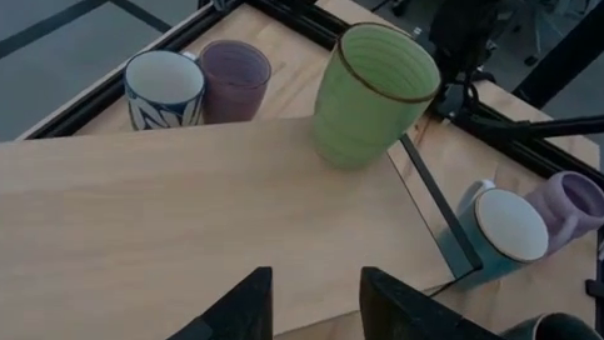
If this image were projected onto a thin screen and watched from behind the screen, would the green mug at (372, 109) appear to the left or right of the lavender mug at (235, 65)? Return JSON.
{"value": "left"}
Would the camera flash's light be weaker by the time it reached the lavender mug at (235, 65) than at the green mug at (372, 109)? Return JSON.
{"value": "yes"}
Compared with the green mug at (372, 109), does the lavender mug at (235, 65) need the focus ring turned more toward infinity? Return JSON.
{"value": "yes"}
